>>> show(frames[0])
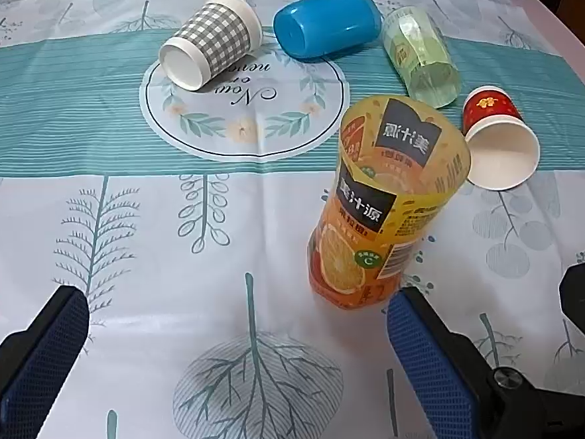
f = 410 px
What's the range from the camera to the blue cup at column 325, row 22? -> 38 centimetres
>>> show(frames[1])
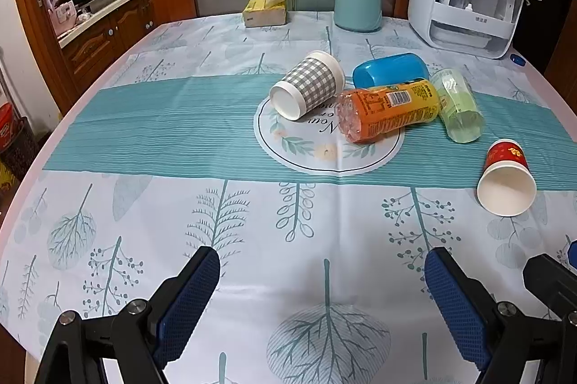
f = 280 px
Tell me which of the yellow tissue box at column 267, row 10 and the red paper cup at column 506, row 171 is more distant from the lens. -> The yellow tissue box
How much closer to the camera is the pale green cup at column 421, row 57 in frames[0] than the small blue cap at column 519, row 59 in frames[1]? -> 24 centimetres
